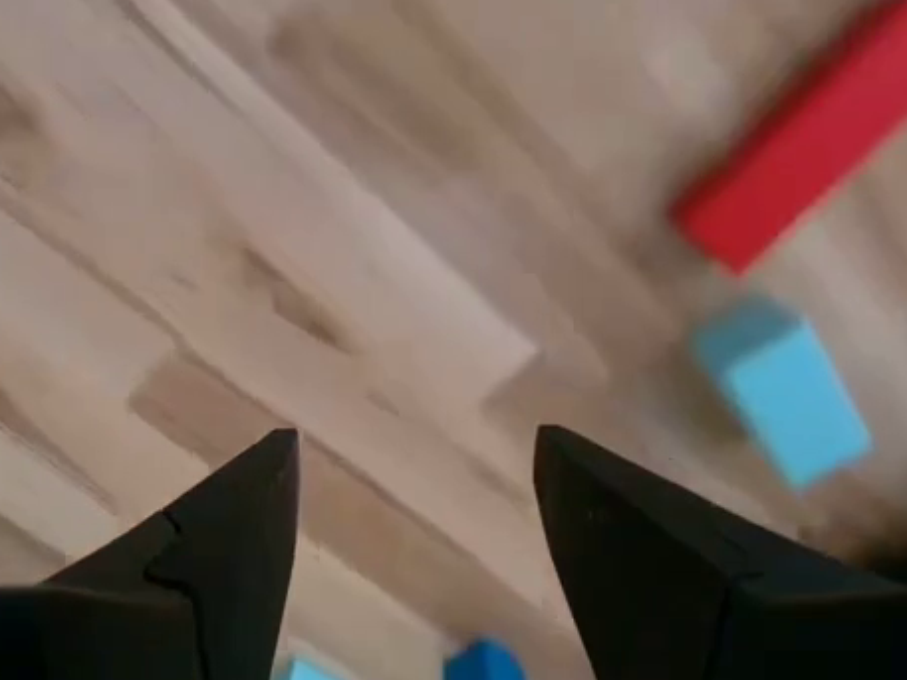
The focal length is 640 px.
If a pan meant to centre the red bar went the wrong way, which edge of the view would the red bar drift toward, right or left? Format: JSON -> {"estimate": "right"}
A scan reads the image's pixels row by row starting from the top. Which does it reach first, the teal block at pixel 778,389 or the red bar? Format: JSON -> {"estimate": "the red bar"}
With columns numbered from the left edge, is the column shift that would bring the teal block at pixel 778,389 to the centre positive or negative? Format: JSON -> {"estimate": "negative"}
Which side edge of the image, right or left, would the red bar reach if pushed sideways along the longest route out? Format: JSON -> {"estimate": "left"}
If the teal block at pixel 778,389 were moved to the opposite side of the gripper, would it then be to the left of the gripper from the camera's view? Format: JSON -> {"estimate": "yes"}
